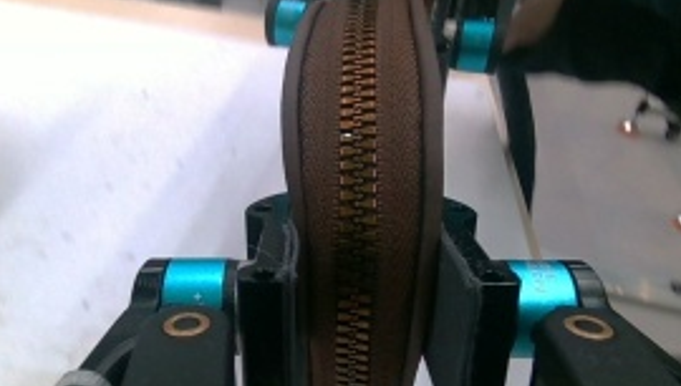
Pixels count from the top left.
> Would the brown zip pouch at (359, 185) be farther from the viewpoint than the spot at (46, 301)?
No.
